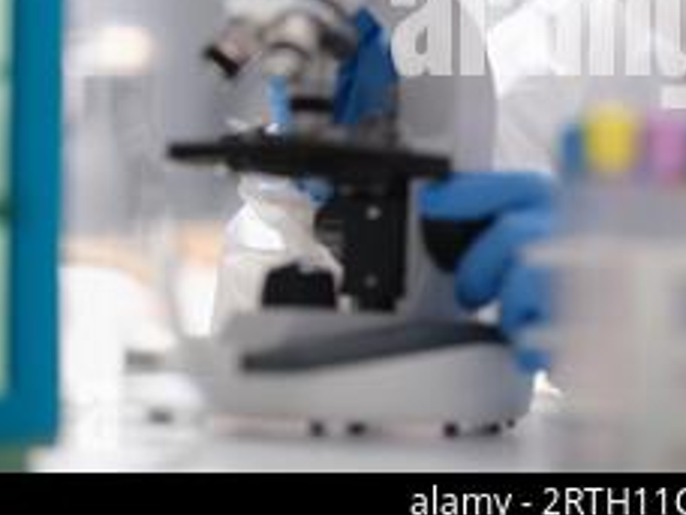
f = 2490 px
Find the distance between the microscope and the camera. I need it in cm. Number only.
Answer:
126
